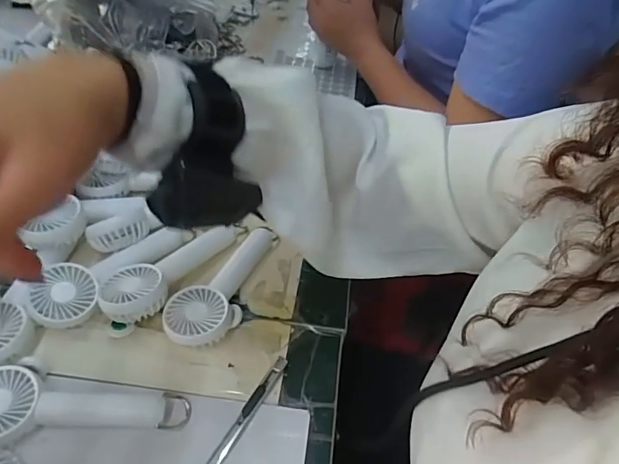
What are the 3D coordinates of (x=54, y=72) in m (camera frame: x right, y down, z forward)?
(-0.112, -0.071, 0.211)

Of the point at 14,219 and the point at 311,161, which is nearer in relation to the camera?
the point at 14,219

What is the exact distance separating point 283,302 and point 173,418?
144 mm

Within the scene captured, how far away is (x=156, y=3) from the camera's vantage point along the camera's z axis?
0.63m

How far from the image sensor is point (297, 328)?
45.2 cm

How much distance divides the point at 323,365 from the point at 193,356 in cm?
11.8

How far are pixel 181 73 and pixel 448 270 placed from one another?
0.24m

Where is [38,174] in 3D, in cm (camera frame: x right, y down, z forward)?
(-11.0, -2.3, 19.5)

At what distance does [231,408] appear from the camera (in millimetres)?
401

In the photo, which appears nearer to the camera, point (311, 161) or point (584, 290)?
point (584, 290)

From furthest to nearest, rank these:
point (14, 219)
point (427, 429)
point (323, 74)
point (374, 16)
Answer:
point (323, 74) > point (374, 16) > point (427, 429) > point (14, 219)

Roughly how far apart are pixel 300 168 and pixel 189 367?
0.713 feet

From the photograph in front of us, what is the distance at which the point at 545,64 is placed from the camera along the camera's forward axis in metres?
0.47

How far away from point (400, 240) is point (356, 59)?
39.7cm

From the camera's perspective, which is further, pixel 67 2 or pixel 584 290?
pixel 67 2

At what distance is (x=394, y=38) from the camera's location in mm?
1082

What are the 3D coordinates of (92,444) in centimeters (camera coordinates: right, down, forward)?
(-17.4, 17.1, 38.3)

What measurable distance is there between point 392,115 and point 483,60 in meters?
0.22

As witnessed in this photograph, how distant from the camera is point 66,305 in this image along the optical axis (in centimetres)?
42.1

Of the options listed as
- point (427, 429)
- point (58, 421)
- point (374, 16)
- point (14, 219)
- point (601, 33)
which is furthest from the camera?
point (374, 16)

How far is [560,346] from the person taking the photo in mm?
211

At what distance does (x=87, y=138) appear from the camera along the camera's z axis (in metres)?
0.22

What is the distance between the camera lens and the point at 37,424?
0.37 meters
